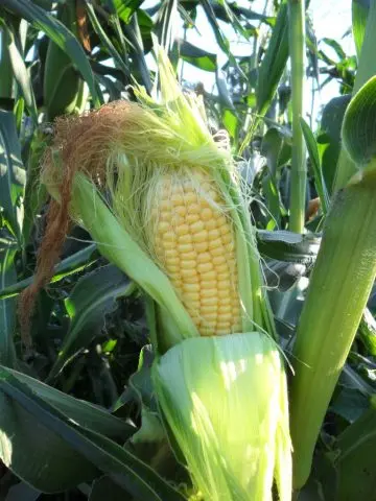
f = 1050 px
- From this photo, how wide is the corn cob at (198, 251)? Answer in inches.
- The corn cob at (198, 251) has a width of 1.8 in.
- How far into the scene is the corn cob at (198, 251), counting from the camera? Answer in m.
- The distance between the lens and the corn cob at (198, 251) is 0.611 m.
